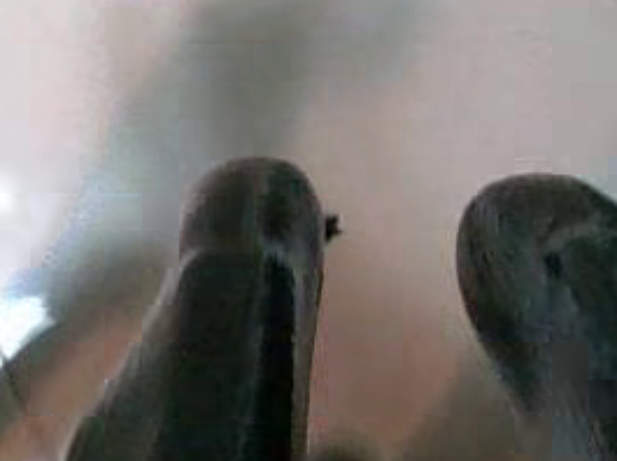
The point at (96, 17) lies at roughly 720 millimetres from the camera.
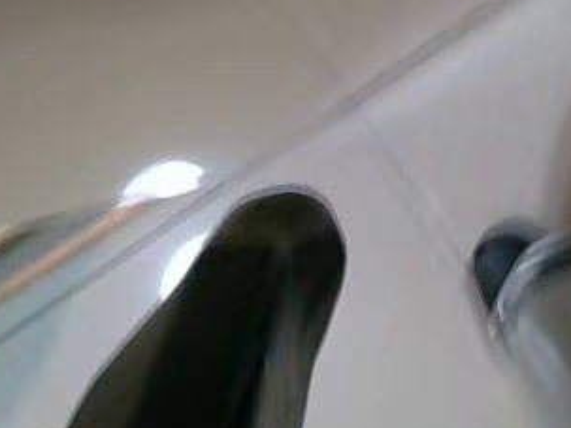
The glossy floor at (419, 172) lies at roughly 631 millimetres from the camera.
